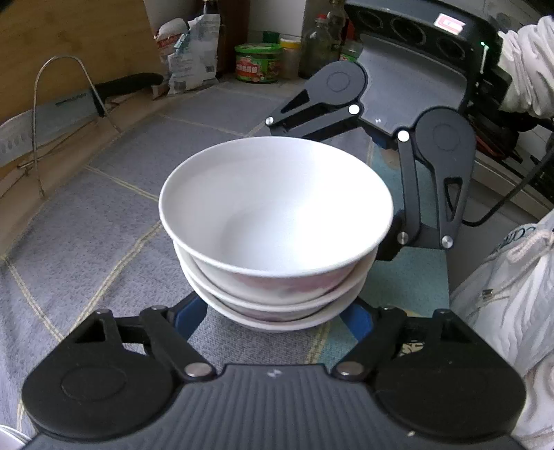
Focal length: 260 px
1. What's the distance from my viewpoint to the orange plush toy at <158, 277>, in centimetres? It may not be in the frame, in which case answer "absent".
absent
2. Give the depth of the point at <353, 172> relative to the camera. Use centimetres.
The camera is 13.9 cm from the point at <353, 172>.
